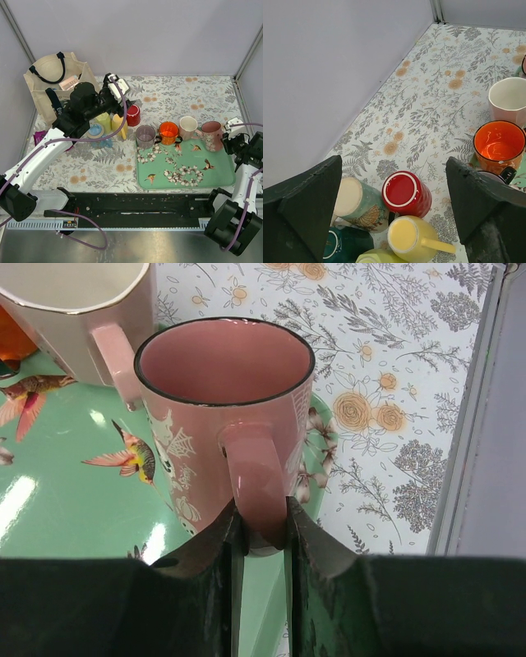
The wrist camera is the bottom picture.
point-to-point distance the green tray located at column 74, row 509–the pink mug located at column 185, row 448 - 139 millimetres.
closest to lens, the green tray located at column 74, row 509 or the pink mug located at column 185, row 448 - The pink mug.
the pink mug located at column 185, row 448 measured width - 75 millimetres.
